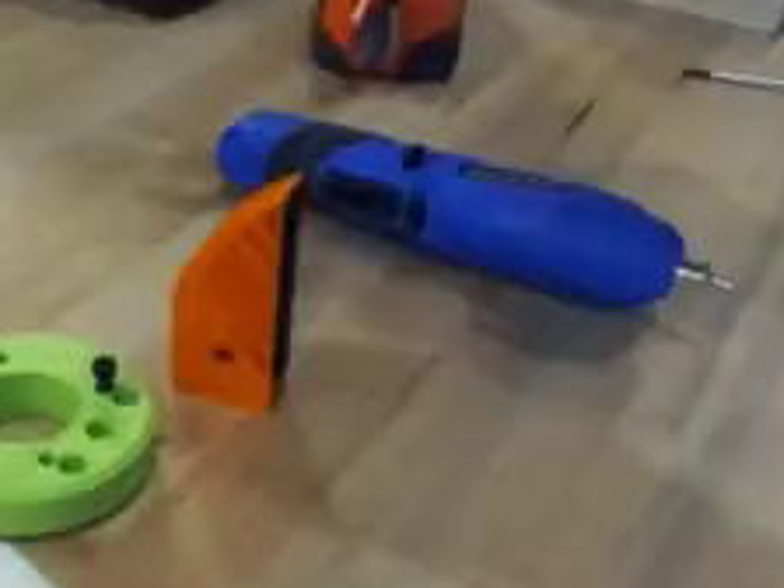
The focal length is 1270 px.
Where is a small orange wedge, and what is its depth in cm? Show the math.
Pixel: (236, 299)
Opposite edges: (173, 283), (292, 296)
Apparent size = sqrt((292 - 173)**2 + (296 - 283)**2) = 120 px
Real size ~ 4.2 cm
Depth = focal length * real size / apparent size = 1270 * 4.2 / 120 = 44.5 cm
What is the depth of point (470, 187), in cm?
52.2
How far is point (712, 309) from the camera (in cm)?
53.3
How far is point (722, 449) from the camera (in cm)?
45.8
